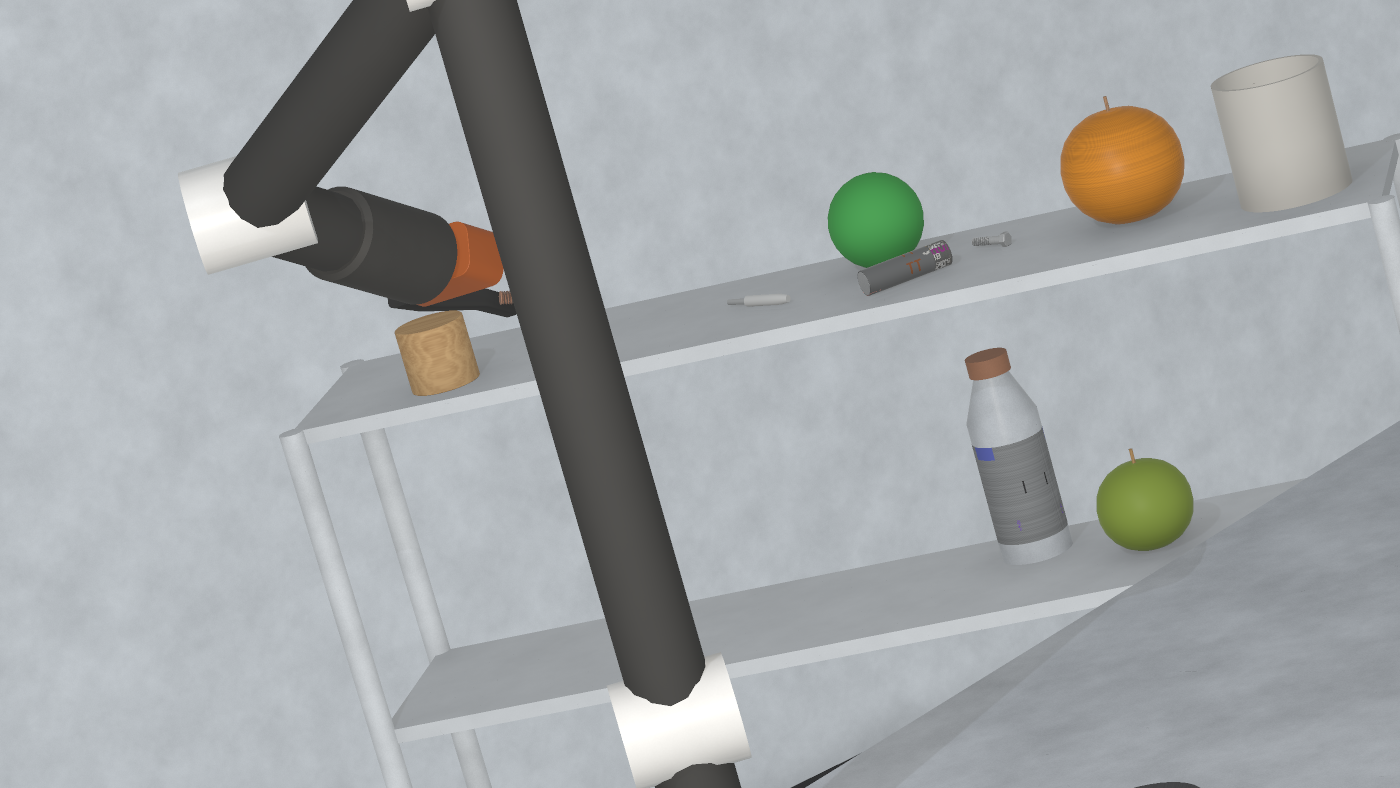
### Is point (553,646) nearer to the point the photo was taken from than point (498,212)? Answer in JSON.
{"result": false}

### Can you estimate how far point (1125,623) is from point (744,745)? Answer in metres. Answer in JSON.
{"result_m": 0.37}

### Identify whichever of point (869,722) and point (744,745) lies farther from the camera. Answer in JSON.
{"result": "point (869,722)"}

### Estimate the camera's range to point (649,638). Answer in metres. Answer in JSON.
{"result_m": 2.46}

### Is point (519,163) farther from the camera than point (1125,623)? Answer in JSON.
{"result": false}

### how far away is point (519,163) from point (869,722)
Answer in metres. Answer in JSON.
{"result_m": 2.98}

